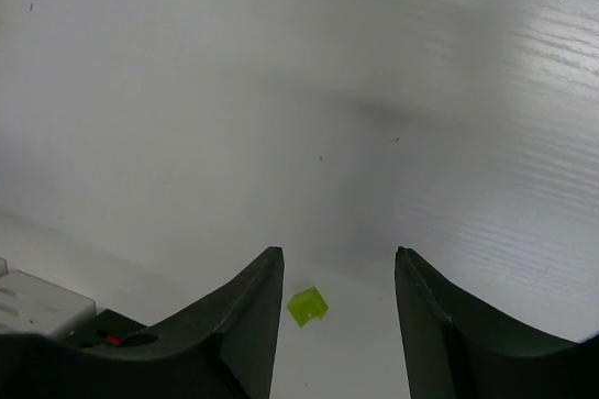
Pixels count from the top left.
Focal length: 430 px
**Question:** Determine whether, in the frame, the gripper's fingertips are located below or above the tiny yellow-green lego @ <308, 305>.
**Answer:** In the frame, the gripper's fingertips are above the tiny yellow-green lego @ <308, 305>.

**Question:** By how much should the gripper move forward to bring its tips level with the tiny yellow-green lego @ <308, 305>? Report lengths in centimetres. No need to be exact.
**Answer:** The tiny yellow-green lego @ <308, 305> lies ahead of the gripper tips, along the gripper axis, by 3 cm.

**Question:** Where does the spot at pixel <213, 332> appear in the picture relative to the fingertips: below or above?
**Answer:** The spot at pixel <213, 332> appears below the fingertips in the picture.

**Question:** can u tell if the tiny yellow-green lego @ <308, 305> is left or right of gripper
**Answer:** Aligning the TCP with the tiny yellow-green lego @ <308, 305> requires a shift to the left.

